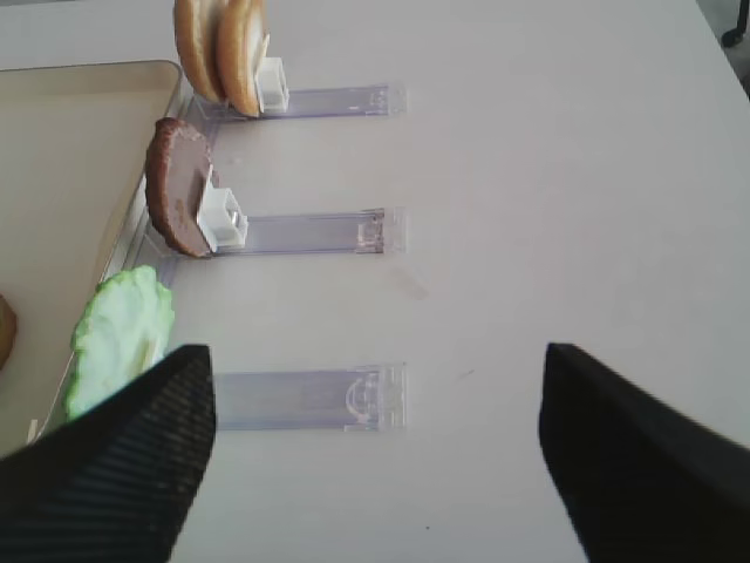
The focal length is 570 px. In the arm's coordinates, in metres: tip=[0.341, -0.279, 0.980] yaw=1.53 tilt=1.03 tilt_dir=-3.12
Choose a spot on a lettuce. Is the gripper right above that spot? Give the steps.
Lettuce: pixel (118, 334)
Going straight down, the gripper lands at: (414, 551)
Error right in the picture ≈ -0.130 m
Error up in the picture ≈ 0.081 m
Picture right, in the arm's axes = (cos(yaw), sin(yaw)) = (cos(1.53), sin(1.53)) = (0.041, 0.999)
Picture up, in the arm's axes = (-sin(yaw), cos(yaw)) = (-0.999, 0.041)
Move = error right × picture right + error up × picture up = -0.130 × (0.041, 0.999) + 0.081 × (-0.999, 0.041) = (-0.086, -0.127) m
Target = tip + move = (0.341, -0.279) + (-0.086, -0.127) = (0.255, -0.406) m
Length of the move = √((-0.086)² + (-0.127)²) = 0.153 m
Lined up (within 0.02 m)? 0.153 ≥ 0.02, so no
